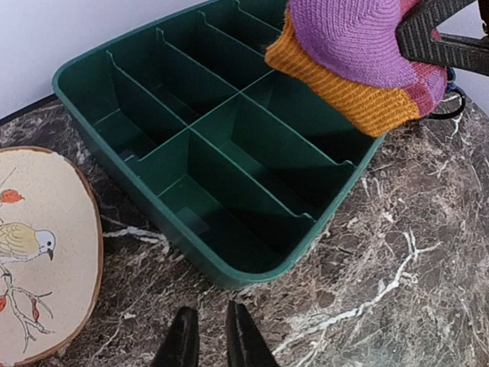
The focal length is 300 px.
> Is the green tray at (222, 265) further than 20mm from the axis the gripper points along?
yes
> Hey, quick one: is the magenta sock or the beige round plate at (19, 243) farther from the gripper's fingertips?
the beige round plate
> Would carrying the green tray at (222, 265) to the magenta sock move it farther from the camera or closer to the camera?
closer
